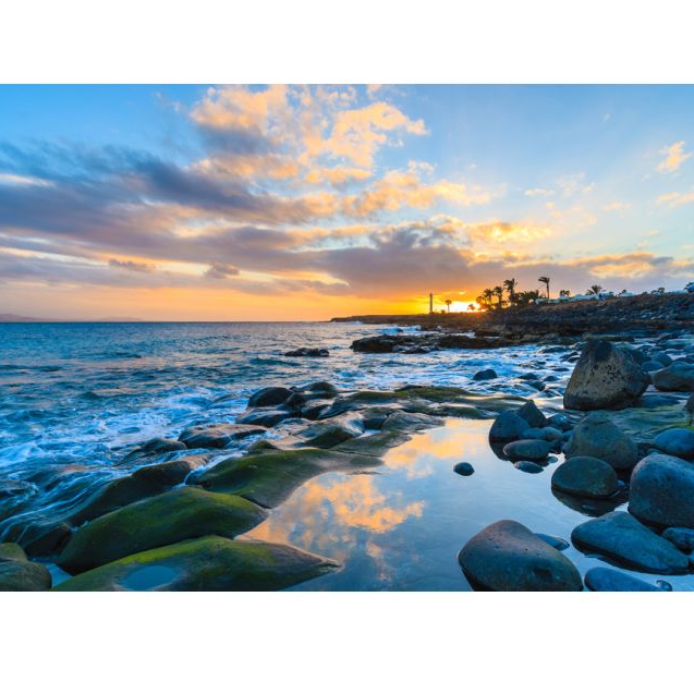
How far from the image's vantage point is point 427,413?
10.3 m

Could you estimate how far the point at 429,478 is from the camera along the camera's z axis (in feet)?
19.2

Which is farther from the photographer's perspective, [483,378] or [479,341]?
[479,341]

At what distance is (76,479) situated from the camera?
6.78m

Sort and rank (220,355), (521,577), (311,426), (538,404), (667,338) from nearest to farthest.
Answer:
(521,577) < (311,426) < (538,404) < (667,338) < (220,355)

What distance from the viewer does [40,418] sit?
472 inches

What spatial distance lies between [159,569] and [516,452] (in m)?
5.46

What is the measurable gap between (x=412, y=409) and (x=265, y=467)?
534 centimetres

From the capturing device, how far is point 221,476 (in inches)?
240

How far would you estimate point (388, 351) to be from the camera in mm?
36246

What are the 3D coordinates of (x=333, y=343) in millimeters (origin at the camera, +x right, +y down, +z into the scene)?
(-1666, -401, 50633)

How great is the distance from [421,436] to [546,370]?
11.9 metres

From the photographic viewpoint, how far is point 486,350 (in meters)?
31.5

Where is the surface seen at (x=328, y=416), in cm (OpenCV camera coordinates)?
(-49, 183, 1061)

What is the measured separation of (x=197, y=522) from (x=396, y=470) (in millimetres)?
2995

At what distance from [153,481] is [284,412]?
5293 millimetres

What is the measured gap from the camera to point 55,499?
20.2 feet

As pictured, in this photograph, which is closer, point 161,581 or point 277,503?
point 161,581

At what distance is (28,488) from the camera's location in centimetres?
658

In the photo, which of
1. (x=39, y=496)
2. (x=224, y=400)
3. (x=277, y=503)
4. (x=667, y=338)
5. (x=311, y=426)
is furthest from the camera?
(x=667, y=338)

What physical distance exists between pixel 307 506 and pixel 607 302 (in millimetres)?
65617

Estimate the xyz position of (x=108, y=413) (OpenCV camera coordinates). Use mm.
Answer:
(-7589, 2117, 12654)

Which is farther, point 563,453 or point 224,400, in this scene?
point 224,400
